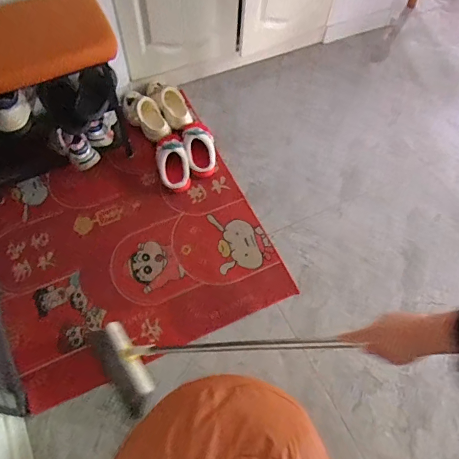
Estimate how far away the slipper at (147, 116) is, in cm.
153.5
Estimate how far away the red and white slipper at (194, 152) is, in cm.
148.5
